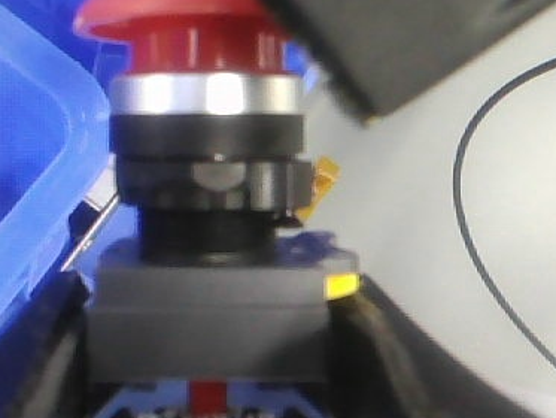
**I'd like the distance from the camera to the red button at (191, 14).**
9.6 centimetres

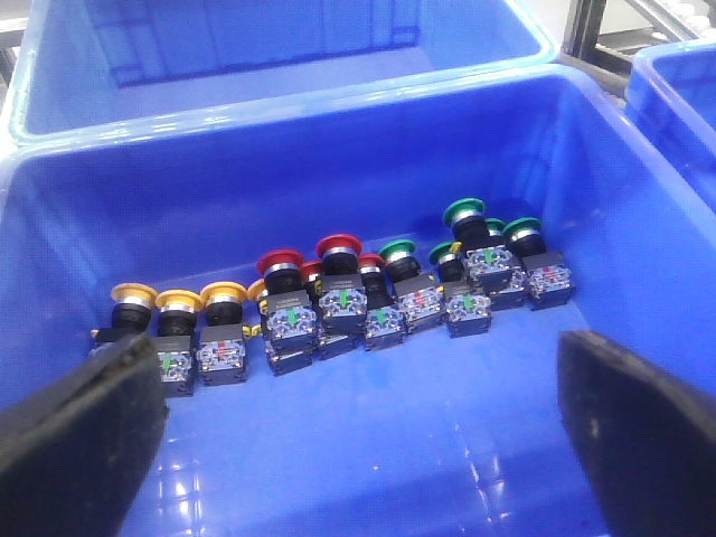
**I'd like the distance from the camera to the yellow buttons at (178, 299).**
44.0 centimetres

